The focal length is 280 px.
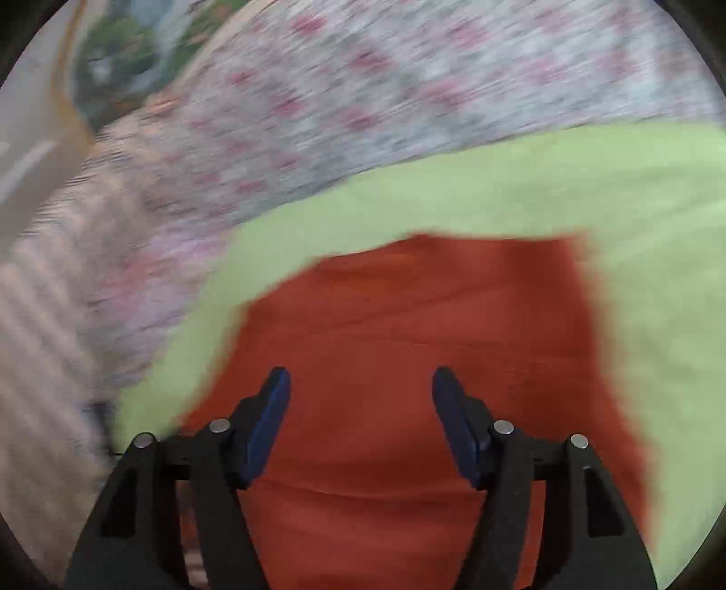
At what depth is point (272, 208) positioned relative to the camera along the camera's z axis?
1.821 feet

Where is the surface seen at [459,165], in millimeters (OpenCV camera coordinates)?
(133, -184, 329)

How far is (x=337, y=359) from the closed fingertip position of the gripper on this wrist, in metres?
0.145

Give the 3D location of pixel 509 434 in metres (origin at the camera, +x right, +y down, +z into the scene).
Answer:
(0.045, 0.040, 0.070)

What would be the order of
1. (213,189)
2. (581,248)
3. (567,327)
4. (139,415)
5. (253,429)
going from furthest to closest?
(213,189) > (139,415) > (581,248) > (567,327) > (253,429)

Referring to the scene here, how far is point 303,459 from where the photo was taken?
0.708 ft

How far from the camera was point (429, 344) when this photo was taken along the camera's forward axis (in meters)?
0.236

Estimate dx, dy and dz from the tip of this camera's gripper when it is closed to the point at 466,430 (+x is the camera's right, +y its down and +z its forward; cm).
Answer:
(3.2, 0.4, -5.2)

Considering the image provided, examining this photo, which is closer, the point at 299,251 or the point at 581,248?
the point at 581,248

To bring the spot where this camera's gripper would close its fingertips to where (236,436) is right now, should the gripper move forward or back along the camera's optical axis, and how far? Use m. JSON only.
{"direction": "back", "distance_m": 0.054}

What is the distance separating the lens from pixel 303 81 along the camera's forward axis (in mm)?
316

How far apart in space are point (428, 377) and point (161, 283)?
629 mm

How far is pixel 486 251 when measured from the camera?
25.4 cm

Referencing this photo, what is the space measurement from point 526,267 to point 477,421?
0.648ft

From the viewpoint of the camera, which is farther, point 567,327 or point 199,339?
point 199,339

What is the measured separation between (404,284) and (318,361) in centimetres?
11.9

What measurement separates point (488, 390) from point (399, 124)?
36.6cm

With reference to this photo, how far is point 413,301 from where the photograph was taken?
0.886 feet

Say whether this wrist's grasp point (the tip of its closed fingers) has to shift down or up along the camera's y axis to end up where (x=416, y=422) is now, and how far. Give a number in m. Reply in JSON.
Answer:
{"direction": "down", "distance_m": 0.055}

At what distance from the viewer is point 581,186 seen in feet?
0.712

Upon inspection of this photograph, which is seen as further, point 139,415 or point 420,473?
point 139,415

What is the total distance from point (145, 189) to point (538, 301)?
829 millimetres

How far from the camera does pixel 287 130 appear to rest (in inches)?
15.33

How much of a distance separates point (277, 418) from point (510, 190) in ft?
1.058

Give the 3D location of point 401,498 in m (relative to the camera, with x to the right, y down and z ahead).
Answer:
(0.029, 0.138, 0.162)

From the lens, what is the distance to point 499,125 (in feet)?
0.964

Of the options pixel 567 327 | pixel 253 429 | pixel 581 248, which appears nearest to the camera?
pixel 253 429
